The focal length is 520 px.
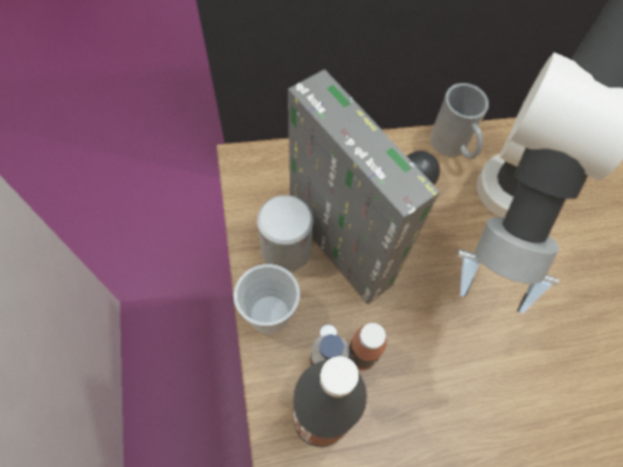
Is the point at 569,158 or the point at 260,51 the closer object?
the point at 569,158

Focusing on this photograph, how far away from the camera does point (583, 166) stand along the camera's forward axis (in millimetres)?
469

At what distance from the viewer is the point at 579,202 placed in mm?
861

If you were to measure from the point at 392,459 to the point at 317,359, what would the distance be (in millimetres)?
175

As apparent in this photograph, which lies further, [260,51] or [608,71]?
[260,51]

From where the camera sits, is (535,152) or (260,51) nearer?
(535,152)

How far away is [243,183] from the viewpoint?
85.2cm

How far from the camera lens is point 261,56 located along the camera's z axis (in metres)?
1.199

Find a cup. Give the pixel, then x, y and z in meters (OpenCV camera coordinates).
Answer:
(267, 297), at (-0.063, 0.093, 0.765)

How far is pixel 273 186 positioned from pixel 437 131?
28.9cm

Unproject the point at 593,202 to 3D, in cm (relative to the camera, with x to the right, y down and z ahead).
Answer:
(49.0, -5.5, 86.2)

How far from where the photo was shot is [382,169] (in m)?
0.538

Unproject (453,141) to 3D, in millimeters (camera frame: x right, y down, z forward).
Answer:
(236, -154, 852)

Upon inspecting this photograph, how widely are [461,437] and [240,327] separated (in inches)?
13.58

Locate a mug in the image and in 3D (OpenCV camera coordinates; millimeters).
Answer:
[457,127], at (234, -170, 820)

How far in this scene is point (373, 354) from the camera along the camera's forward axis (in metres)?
0.654

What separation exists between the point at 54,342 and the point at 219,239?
0.618m

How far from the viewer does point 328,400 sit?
463mm

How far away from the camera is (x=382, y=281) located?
70.2cm

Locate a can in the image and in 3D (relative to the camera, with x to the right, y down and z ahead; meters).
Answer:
(285, 232), at (-0.033, -0.002, 0.695)

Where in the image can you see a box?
(354, 185)
